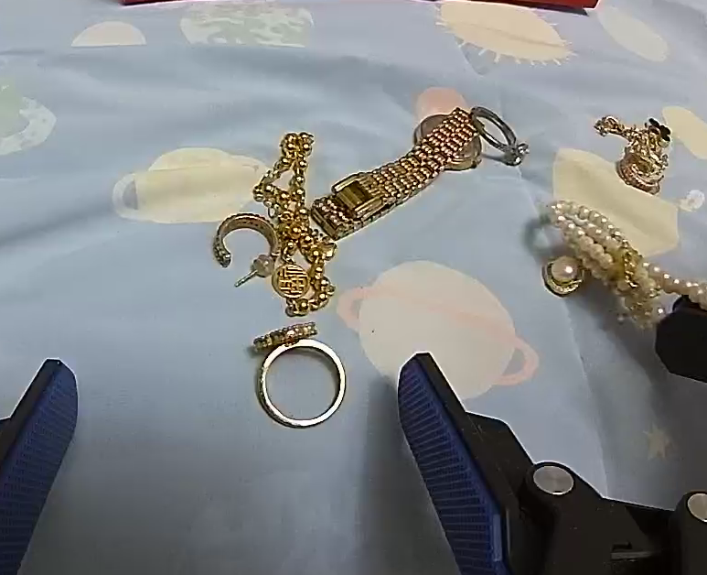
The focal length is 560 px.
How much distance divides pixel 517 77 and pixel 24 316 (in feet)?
0.644

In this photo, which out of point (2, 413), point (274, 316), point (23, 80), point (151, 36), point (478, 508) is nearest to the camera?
point (478, 508)

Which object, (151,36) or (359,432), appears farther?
(151,36)

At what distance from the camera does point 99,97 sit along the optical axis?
16.3cm

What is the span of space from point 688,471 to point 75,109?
21.7 centimetres

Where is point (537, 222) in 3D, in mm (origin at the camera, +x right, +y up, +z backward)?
(59, 19, -173)

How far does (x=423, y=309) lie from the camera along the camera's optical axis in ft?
0.485

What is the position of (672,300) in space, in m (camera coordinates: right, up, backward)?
(0.093, -0.006, -0.146)

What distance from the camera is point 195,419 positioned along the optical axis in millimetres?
121

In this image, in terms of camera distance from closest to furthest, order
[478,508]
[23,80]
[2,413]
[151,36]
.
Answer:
[478,508]
[2,413]
[23,80]
[151,36]

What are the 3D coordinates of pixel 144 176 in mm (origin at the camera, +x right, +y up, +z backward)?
(-59, 31, -151)

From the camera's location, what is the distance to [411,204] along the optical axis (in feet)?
0.544

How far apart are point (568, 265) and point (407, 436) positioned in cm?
7.7

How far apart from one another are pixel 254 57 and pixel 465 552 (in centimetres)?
16.8

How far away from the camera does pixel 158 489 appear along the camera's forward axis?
0.365 feet

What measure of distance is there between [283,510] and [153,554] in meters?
0.029

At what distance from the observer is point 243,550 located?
0.108m

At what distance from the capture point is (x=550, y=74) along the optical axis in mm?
220

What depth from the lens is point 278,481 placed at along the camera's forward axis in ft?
0.387

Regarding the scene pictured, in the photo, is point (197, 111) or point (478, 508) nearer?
point (478, 508)

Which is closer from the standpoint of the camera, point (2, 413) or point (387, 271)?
point (2, 413)

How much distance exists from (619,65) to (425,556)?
234 millimetres

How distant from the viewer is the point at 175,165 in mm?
156
